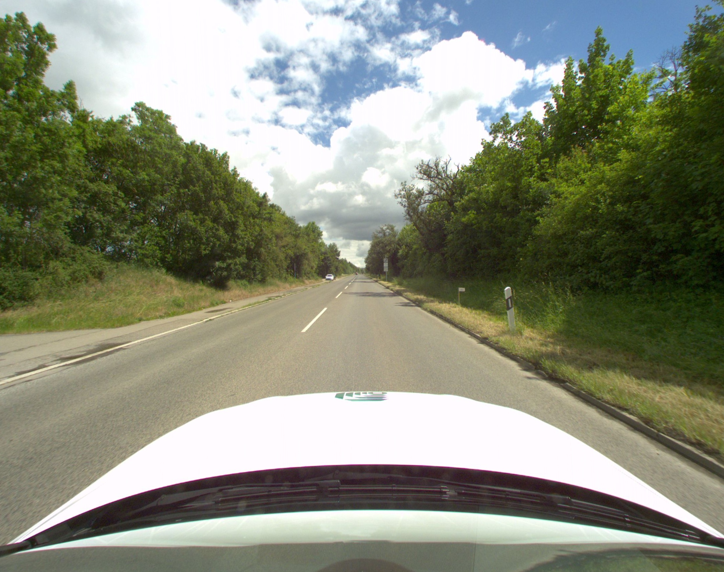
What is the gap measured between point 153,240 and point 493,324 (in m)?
19.3

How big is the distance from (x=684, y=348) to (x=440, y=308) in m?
6.71

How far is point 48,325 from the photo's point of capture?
10.3 m

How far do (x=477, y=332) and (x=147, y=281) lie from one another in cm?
1632

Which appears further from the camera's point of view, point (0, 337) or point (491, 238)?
point (491, 238)

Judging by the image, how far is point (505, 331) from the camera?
7153 millimetres

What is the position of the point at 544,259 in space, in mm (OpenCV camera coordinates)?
(6562, -964, 11571)

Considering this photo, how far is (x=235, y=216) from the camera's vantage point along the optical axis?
21.3m

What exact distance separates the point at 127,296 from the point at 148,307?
7.73 ft

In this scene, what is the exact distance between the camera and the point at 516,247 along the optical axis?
14.9 m

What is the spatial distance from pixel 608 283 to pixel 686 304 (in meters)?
2.27

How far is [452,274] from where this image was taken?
898 inches

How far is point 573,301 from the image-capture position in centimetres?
896

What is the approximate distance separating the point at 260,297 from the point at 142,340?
48.6 ft

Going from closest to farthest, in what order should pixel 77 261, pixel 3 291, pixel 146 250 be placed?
pixel 3 291
pixel 77 261
pixel 146 250

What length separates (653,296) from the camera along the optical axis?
8.12 metres

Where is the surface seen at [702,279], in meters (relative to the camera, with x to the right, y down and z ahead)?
(8.01, -0.18, 7.67)

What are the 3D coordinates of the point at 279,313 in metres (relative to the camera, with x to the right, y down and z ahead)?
(-3.37, 1.08, 12.90)

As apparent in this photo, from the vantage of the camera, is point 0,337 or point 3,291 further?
point 3,291

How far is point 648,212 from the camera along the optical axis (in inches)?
309

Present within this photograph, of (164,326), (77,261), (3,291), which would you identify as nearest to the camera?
(164,326)

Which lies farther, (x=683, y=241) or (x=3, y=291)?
(x=3, y=291)

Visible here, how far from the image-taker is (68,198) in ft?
50.1
